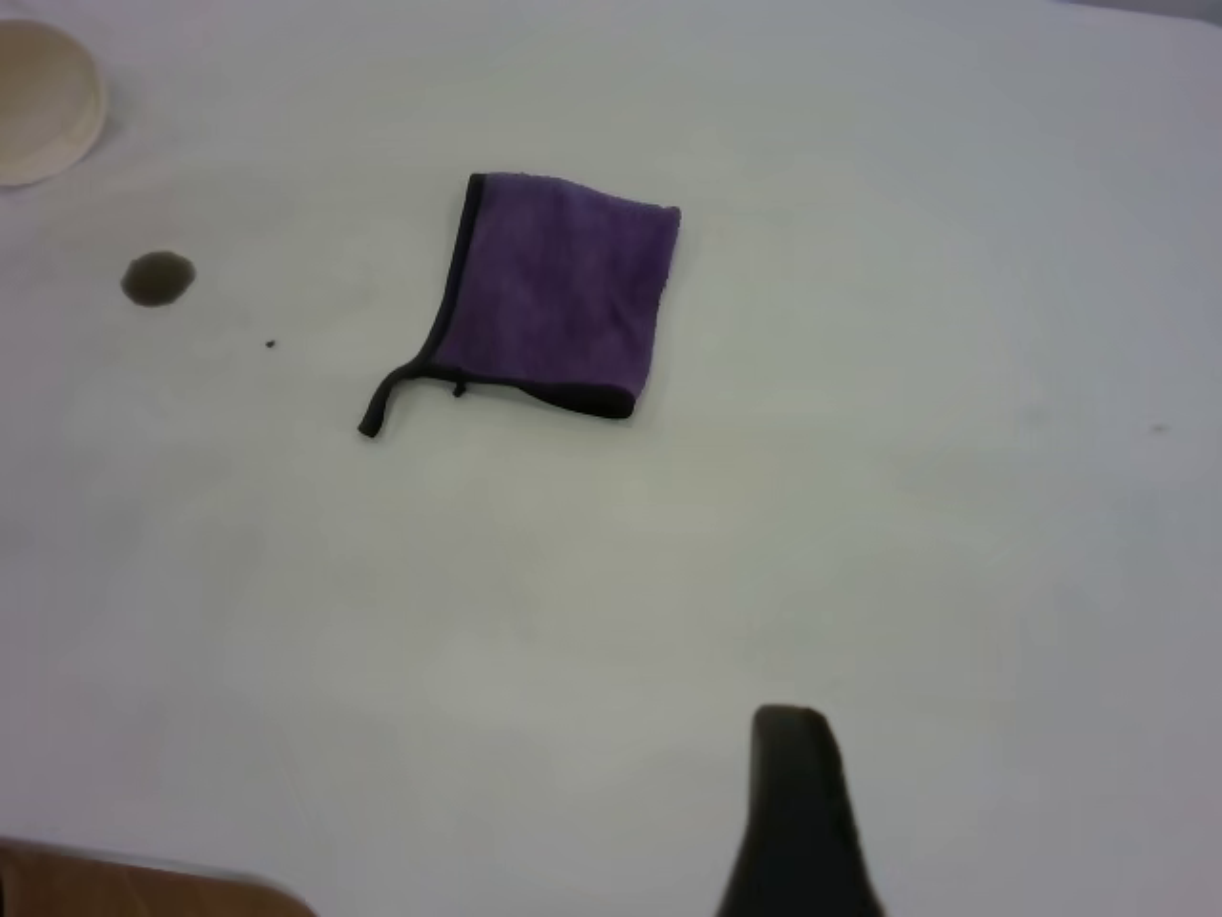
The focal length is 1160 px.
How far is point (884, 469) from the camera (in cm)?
54.2
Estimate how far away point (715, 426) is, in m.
0.551
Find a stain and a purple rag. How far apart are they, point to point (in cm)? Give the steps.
Stain: at (159, 277), depth ≈ 58.8 cm
Purple rag: at (562, 262), depth ≈ 58.0 cm
Gap across the image ≈ 20.3 cm
Depth gap = 58.8 − 58.0 = 0.8 cm
Total distance = √(gap across the image² + depth gap²) = √(20.3² + 0.8²) = 20.3 cm
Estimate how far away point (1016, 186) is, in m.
0.637
